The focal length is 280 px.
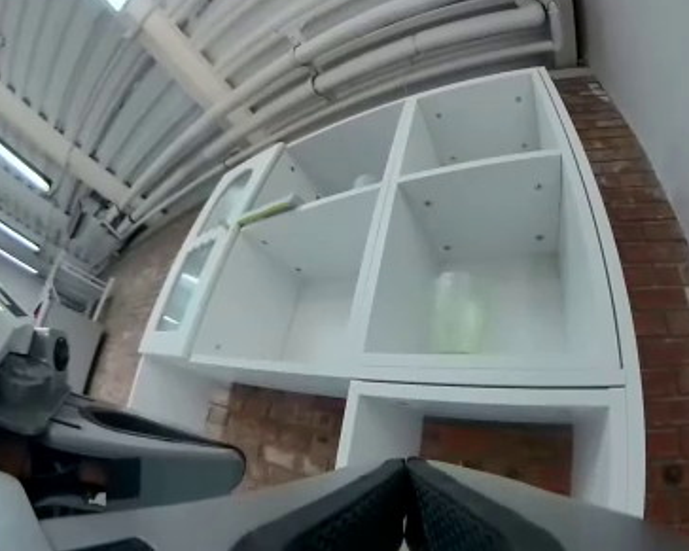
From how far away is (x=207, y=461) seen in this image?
112 mm

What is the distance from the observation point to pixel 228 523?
0.05 metres

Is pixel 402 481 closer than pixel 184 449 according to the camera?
Yes

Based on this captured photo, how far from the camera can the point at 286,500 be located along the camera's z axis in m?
0.07

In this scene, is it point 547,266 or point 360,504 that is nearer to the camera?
point 360,504

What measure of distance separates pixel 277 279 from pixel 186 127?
200.2 centimetres

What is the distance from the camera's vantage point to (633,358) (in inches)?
6.25

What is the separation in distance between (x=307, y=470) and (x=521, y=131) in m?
0.96

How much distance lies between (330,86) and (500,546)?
1479 millimetres

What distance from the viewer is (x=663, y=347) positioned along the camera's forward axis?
311mm

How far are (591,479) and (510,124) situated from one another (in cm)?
69.7

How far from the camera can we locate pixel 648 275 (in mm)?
387

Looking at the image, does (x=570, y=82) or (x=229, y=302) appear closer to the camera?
(x=229, y=302)

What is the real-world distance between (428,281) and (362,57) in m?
1.07

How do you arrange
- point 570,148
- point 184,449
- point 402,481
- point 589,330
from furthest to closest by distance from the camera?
point 570,148 → point 589,330 → point 184,449 → point 402,481

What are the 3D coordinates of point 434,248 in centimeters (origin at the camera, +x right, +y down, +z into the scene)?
(18.2, -5.7, 56.9)

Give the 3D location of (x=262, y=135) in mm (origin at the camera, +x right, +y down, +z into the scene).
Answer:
(-481, -789, 1593)

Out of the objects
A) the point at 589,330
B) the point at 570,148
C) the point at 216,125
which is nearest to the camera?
the point at 589,330

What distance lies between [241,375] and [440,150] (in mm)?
696

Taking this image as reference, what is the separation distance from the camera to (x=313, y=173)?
0.89 metres

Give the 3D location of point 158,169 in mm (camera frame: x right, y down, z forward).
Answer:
(-1349, -770, 1942)

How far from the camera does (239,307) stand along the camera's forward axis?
665mm

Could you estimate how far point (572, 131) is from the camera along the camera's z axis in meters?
0.32
